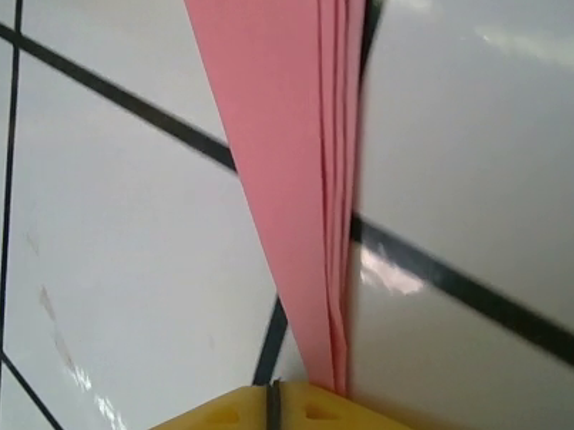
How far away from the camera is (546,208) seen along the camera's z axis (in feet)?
0.21

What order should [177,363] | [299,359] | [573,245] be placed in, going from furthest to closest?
[177,363] → [299,359] → [573,245]

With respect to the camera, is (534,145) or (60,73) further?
(60,73)

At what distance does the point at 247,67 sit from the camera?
89 millimetres

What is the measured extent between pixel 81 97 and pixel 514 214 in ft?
0.31

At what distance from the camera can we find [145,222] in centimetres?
11.5

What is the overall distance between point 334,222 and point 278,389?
0.03 metres

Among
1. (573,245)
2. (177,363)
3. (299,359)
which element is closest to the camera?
(573,245)

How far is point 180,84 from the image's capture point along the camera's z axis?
101mm

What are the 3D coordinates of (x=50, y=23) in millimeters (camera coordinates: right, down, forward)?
(-55, -44, 127)

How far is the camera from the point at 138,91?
110 mm

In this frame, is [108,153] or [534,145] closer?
[534,145]

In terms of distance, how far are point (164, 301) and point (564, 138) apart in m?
0.08

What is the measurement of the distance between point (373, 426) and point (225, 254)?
0.04 meters

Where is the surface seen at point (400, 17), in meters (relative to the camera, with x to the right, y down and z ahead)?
(0.014, -0.025, 0.072)

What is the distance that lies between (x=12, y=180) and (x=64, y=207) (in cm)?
2.9

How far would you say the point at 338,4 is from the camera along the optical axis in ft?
0.25

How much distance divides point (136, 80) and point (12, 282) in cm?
8.8

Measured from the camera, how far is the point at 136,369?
125mm

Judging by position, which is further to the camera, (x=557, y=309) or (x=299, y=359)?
(x=299, y=359)

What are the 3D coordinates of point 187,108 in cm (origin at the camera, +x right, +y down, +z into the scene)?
(-1.8, -1.9, 10.1)

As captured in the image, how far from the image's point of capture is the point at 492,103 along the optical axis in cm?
6.7

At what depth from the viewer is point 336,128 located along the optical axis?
80mm
